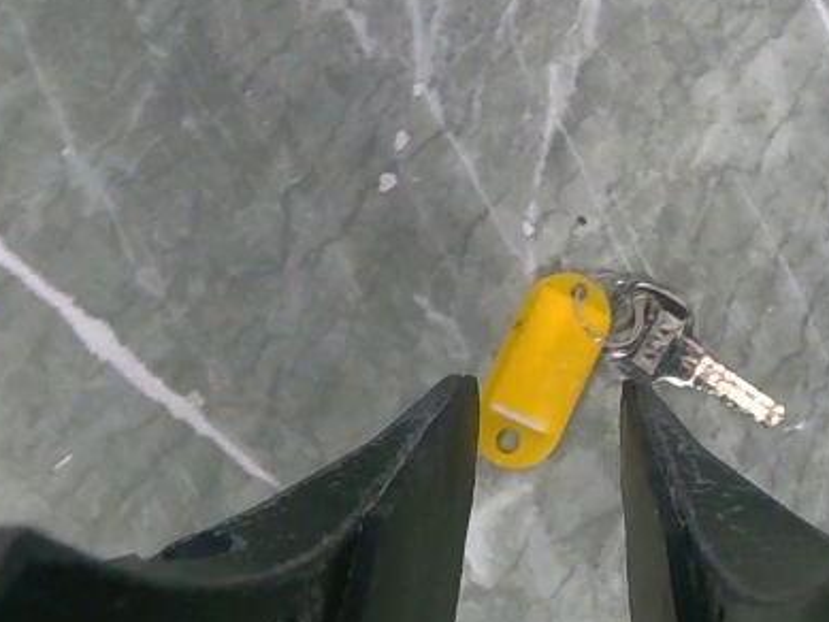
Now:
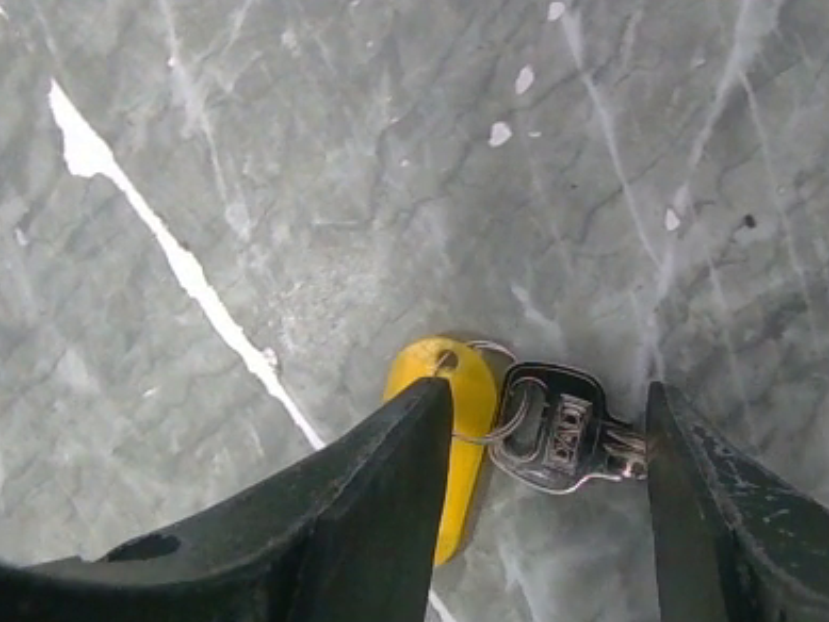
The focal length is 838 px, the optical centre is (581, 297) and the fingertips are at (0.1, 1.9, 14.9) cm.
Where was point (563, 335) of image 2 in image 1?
[460, 326]
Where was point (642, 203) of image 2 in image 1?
[504, 218]
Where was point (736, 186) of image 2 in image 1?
[568, 198]
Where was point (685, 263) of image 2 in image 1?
[543, 256]
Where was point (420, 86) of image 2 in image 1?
[316, 152]
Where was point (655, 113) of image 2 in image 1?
[503, 155]
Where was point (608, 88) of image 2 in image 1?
[466, 140]
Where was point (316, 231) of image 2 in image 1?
[232, 280]
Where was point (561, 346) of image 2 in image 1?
[459, 335]
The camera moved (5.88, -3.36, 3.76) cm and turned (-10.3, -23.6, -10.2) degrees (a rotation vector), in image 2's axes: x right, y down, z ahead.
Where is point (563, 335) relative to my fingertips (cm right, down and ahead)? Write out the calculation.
In image 1: (460, 326)
Lens distortion: small
Without the rotation = (460, 326) rotated by (10.3, 23.6, 10.2) degrees = (822, 181)
Shift in x = 822 - 563 = 259 px
Pixels from centre = 822 - 581 = 241 px
Depth = (focal length * move right - pixels from centre * move ahead) / shift = (838 * 5.88 - 241 * 3.76) / 259 = (4927.44 - 906.16) / 259 = 4021.28 / 259 = 15.5 cm
Right of the camera = (x - centre x) * depth / focal length = (563 - 581) * 15.5 / 838 = -0.3 cm
Down from the camera = (y - centre y) * depth / focal length = (335 - 297) * 15.5 / 838 = 0.7 cm
From the fingertips = (right, down, depth) - fingertips = (-0.3, 0.7, 15.5) - (0.1, 1.9, 14.9) = (-0.4, -1.2, 0.6) cm
Would the fingertips close on that exact spot? maybe
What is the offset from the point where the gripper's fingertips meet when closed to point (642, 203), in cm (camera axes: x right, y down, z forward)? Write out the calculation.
In image 1: (504, 218)
Lens distortion: small
Without the rotation = (504, 218) rotated by (10.3, 23.6, 10.2) degrees = (893, 71)
Shift in x = 893 - 642 = 251 px
Pixels from centre = 893 - 581 = 312 px
Depth = (focal length * move right - pixels from centre * move ahead) / shift = (838 * 5.88 - 312 * 3.76) / 251 = (4927.44 - 1173.12) / 251 = 3754.32 / 251 = 15.0 cm
Right of the camera = (x - centre x) * depth / focal length = (642 - 581) * 15.0 / 838 = 1.1 cm
Down from the camera = (y - centre y) * depth / focal length = (203 - 297) * 15.0 / 838 = -1.7 cm
From the fingertips = (right, down, depth) - fingertips = (1.1, -1.7, 15.0) - (0.1, 1.9, 14.9) = (1.0, -3.6, 0.1) cm
Would the fingertips close on that exact spot? no
